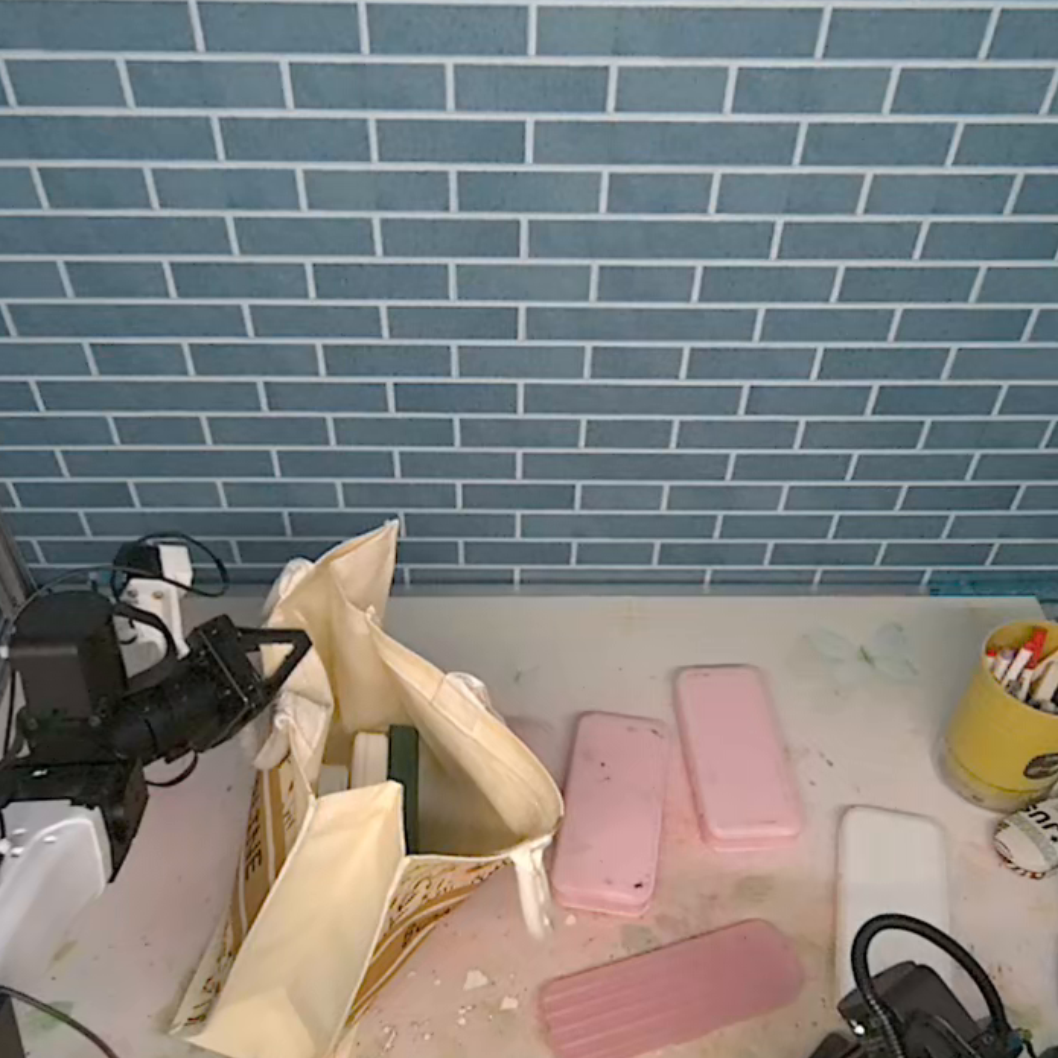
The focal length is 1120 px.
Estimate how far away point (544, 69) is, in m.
0.85
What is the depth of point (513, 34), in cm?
83.0
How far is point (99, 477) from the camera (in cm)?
115.9
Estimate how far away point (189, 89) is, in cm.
86.0
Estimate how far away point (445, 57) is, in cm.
84.0
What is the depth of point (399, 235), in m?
0.96
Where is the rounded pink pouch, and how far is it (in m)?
(673, 990), 0.950 m
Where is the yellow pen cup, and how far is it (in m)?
(1035, 693), 1.015 m
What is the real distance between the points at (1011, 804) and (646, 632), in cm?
40.3
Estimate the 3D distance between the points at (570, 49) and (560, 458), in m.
0.38
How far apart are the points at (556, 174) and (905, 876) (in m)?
0.67
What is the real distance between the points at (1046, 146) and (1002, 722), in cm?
46.8
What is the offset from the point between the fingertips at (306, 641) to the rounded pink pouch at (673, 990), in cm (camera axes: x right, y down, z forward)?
29.2, 29.1, 10.1
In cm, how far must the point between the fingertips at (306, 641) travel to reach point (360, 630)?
4.3
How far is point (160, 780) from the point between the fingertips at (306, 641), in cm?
15.3
